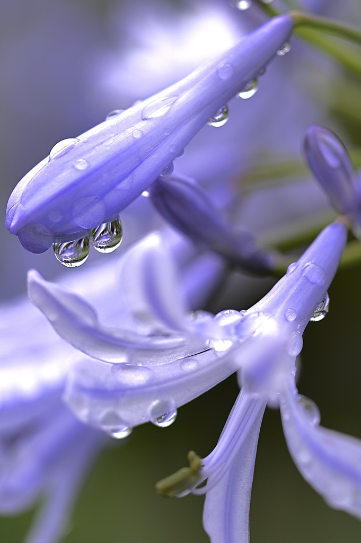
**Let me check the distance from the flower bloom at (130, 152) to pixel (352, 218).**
3.4 cm

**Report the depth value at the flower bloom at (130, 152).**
10.3 cm

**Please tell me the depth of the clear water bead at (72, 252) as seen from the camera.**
10.3 cm

